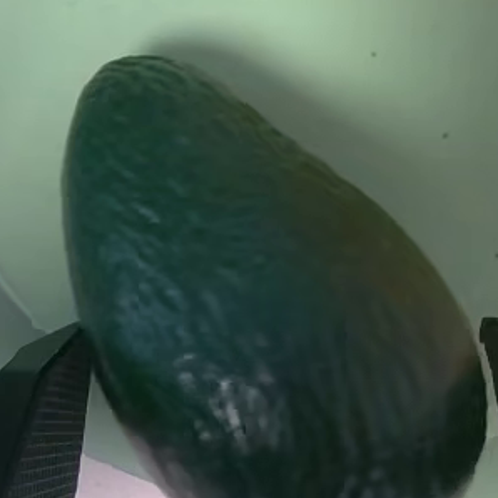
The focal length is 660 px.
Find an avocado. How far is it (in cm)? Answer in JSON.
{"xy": [291, 376], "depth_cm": 9.1}
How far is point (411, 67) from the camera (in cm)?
14.0
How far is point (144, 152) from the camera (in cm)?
10.5
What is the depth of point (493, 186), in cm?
14.5
